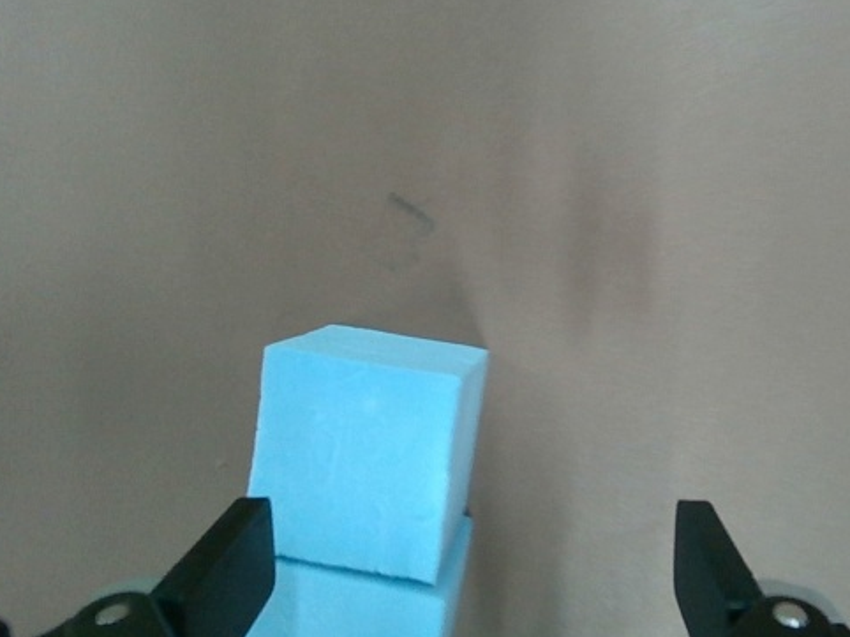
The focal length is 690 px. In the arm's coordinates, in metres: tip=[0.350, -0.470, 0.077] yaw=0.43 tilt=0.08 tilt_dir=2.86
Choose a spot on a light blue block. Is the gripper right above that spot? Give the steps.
Light blue block: at (367, 415)
Spot straight below the gripper: (503, 443)
Gap right in the image ≈ -0.034 m
Gap up in the image ≈ 0.024 m
Image right, in the arm's axes = (cos(yaw), sin(yaw)) = (cos(0.43), sin(0.43)) = (0.909, 0.417)
Image up, in the arm's axes = (-sin(yaw), cos(yaw)) = (-0.417, 0.909)
Move = gap right · image right + gap up · image up = -0.034 · (0.909, 0.417) + 0.024 · (-0.417, 0.909) = (-0.041, 0.008) m
Goal = tip + move = (0.350, -0.470) + (-0.041, 0.008) = (0.309, -0.462) m
Distance to move = √((-0.041)² + 0.008²) = 0.042 m
Lined up (within 0.02 m)? 0.042 ≥ 0.02, so no
